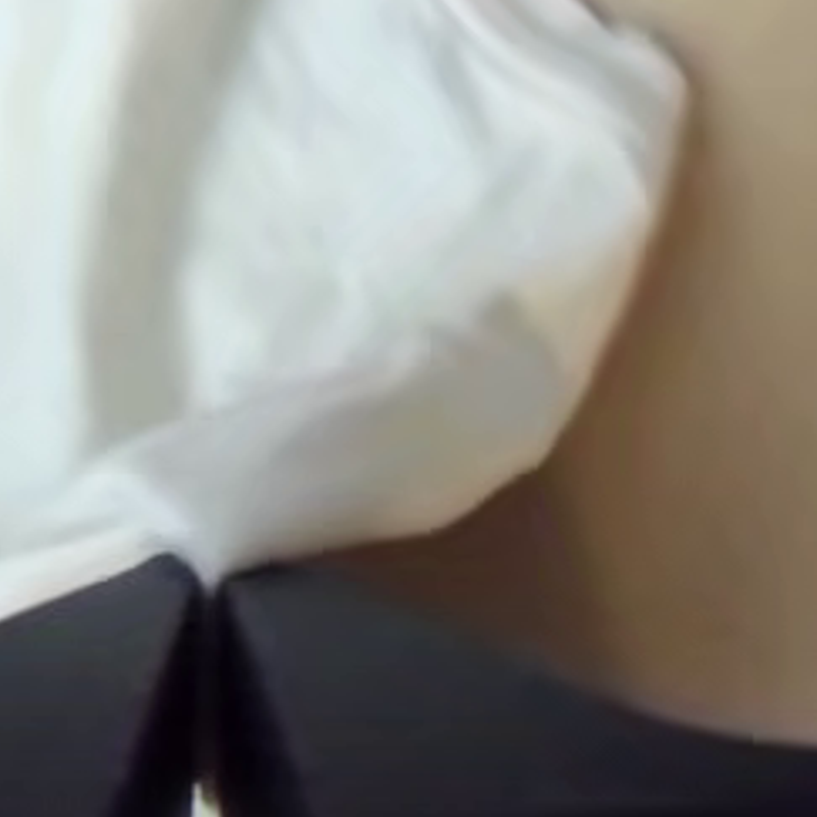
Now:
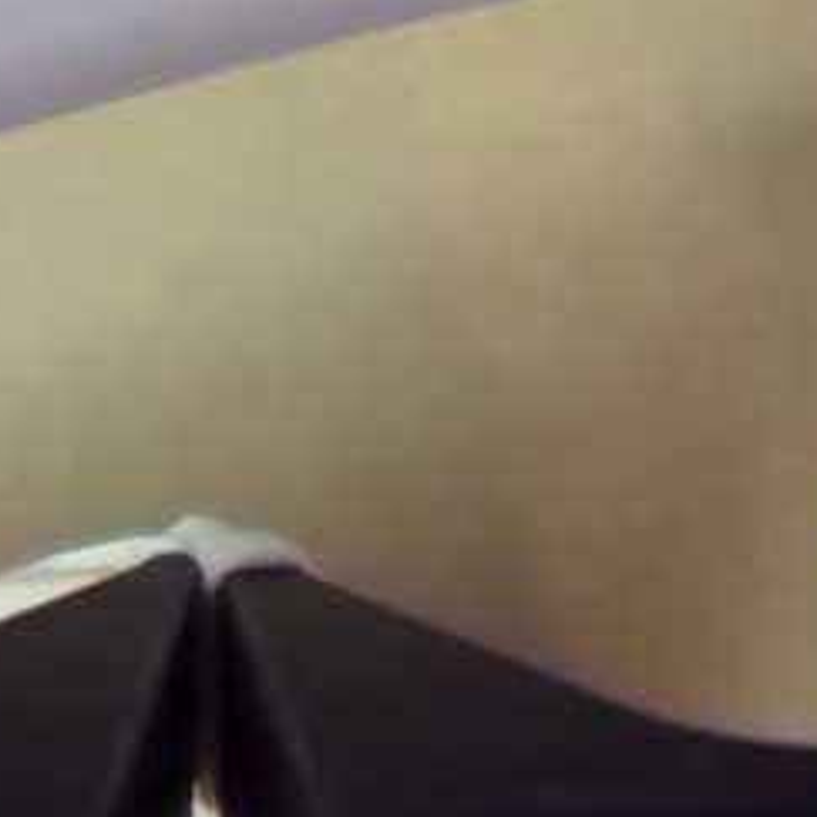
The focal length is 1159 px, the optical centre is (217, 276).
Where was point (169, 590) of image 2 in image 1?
on the gripper
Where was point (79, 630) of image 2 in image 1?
on the gripper
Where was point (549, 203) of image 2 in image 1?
out of view
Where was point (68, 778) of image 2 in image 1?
on the gripper
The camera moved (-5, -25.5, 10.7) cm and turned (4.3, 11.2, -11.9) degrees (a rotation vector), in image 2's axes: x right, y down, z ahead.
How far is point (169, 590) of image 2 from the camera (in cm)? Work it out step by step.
In image 1: it moves with the camera, so can't triangulate
Depth by eye ~ 9.0 cm
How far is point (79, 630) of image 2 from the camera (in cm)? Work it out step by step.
In image 1: it moves with the camera, so can't triangulate
Depth by eye ~ 7.9 cm
